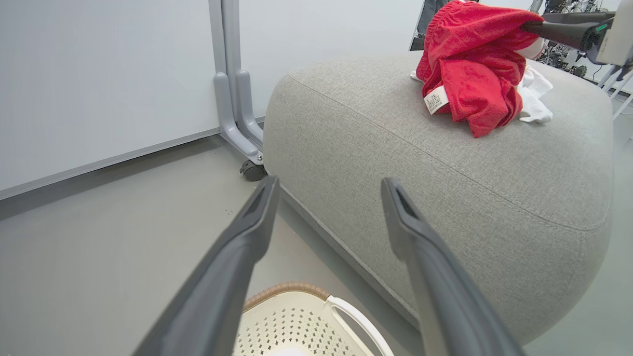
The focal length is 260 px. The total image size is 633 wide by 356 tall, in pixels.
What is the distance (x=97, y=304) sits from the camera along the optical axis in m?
0.425

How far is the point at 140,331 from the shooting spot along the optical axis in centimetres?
40.5

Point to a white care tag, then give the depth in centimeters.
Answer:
(436, 100), 31.2 centimeters

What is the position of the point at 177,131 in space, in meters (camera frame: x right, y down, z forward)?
(-0.367, -0.123, 0.677)

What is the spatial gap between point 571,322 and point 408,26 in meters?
1.208

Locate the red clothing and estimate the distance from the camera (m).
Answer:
(473, 70), 0.296 m

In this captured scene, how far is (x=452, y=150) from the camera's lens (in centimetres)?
29.9

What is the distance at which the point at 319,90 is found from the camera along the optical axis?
41.6 cm

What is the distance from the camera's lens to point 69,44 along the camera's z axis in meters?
0.441

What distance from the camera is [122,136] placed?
587 millimetres

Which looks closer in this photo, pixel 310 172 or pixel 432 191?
pixel 432 191

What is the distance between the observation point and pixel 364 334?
1.003 ft

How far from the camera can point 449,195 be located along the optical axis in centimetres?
28.3

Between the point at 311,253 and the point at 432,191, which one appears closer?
the point at 432,191

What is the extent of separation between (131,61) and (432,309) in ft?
2.230

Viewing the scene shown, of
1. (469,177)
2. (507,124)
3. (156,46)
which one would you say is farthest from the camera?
(156,46)

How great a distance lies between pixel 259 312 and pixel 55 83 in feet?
1.821

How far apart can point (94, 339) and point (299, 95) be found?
1.668 feet

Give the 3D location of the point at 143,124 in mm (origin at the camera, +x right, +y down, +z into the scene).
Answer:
(-413, -128, 605)
